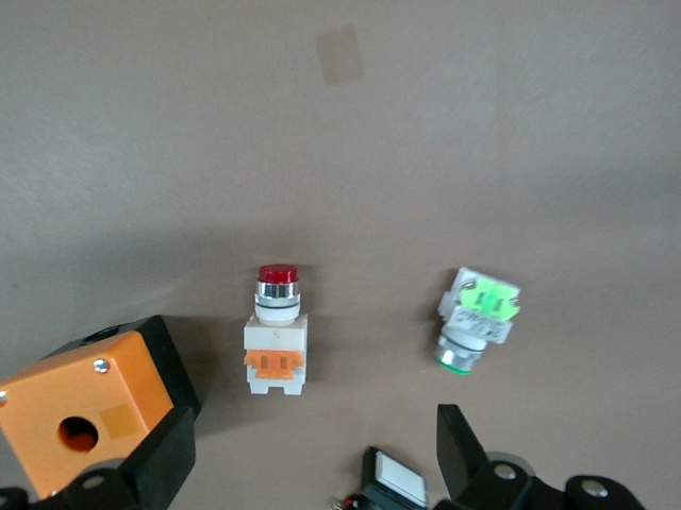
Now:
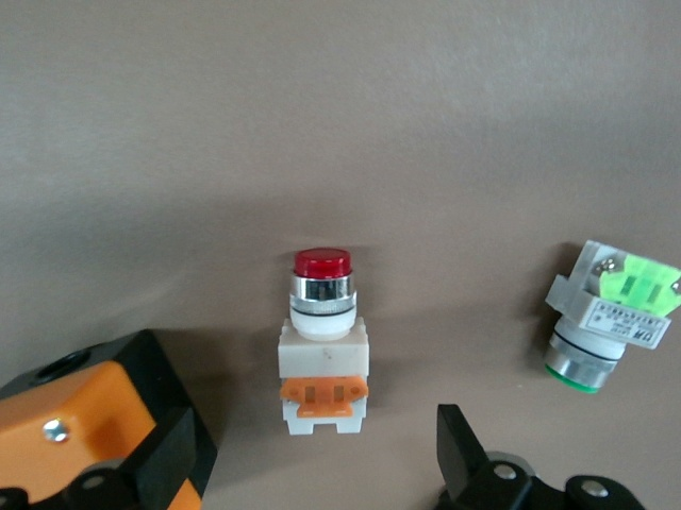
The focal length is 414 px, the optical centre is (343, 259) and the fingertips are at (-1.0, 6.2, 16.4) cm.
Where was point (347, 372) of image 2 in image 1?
[290, 348]
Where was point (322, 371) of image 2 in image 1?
[273, 346]
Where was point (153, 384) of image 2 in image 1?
[160, 350]
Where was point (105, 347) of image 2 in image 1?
[129, 325]
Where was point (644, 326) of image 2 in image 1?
[493, 327]
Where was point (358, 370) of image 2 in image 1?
[297, 347]
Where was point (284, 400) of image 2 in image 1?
[247, 365]
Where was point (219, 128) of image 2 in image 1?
[215, 182]
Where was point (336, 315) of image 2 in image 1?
[285, 308]
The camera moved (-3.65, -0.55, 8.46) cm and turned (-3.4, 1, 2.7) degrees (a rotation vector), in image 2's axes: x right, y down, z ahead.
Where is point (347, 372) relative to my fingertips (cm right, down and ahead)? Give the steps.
In image 1: (290, 348)
Lens distortion: small
With the camera's turn undone = (290, 348) rotated by (3.4, -1, -2.7) degrees = (287, 325)
Parallax in x = 287 - 347 = -60 px
Pixels from centre = 287 - 343 = -56 px
Depth = (focal length × move right - pixels from centre × move ahead) / parallax = (414 × (-3.65) - (-56) × 8.46) / (-60) = (-1511.1 - (-473.76)) / (-60) = -1037.34 / (-60) = 17.3 cm
Right of the camera = (x - centre x) × depth / focal length = (347 - 343) × 17.3 / 414 = 0.2 cm
Down from the camera = (y - centre y) × depth / focal length = (372 - 259) × 17.3 / 414 = 4.7 cm
From the fingertips = (right, down, depth) - fingertips = (0.2, 4.7, 17.3) - (-1.0, 6.2, 16.4) = (1.2, -1.5, 0.9) cm
If I closed now, would that point be between the fingertips? maybe
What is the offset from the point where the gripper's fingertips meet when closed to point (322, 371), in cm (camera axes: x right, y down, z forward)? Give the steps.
In image 1: (273, 346)
Lens distortion: small
With the camera's turn undone = (273, 346) rotated by (3.4, -1, -2.7) degrees = (270, 324)
Parallax in x = 270 - 322 = -52 px
Pixels from centre = 270 - 343 = -73 px
Depth = (focal length × move right - pixels from centre × move ahead) / parallax = (414 × (-3.65) - (-73) × 8.46) / (-52) = (-1511.1 - (-617.58)) / (-52) = -893.52 / (-52) = 17.2 cm
Right of the camera = (x - centre x) × depth / focal length = (322 - 343) × 17.2 / 414 = -0.9 cm
Down from the camera = (y - centre y) × depth / focal length = (371 - 259) × 17.2 / 414 = 4.7 cm
From the fingertips = (right, down, depth) - fingertips = (-0.9, 4.7, 17.2) - (-1.0, 6.2, 16.4) = (0.1, -1.5, 0.8) cm
If I closed now, would that point be between the fingertips? maybe
